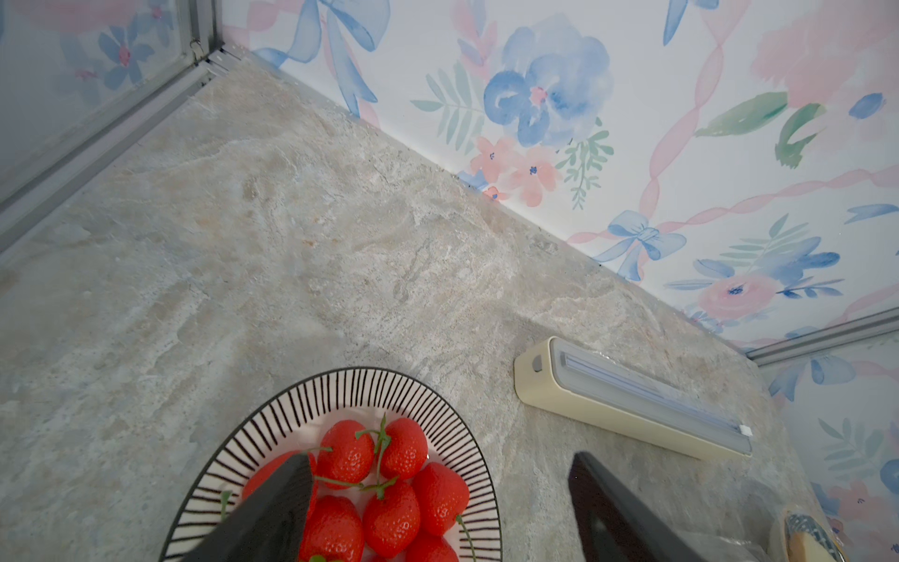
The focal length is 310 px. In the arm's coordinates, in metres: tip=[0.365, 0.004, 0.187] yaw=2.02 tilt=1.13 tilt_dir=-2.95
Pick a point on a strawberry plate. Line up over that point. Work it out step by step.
Strawberry plate: pixel (350, 385)
Spot straight below the gripper: (338, 490)
Gap right in the picture: about -0.003 m
Gap up in the picture: about 0.063 m
Picture right, in the arm's axes = (cos(yaw), sin(yaw)) = (cos(2.02), sin(2.02)) = (-0.434, 0.901)
Picture up, in the arm's axes = (-sin(yaw), cos(yaw)) = (-0.901, -0.434)
Move = gap right * picture right + gap up * picture up = -0.003 * (-0.434, 0.901) + 0.063 * (-0.901, -0.434) = (-0.055, -0.030) m
New position = tip + move = (0.365, 0.004) + (-0.055, -0.030) = (0.310, -0.026) m
Distance to move = sqrt((-0.055)^2 + (-0.030)^2) = 0.063 m
Lined up before moving (within 0.02 m)? 0.063 >= 0.02, so no
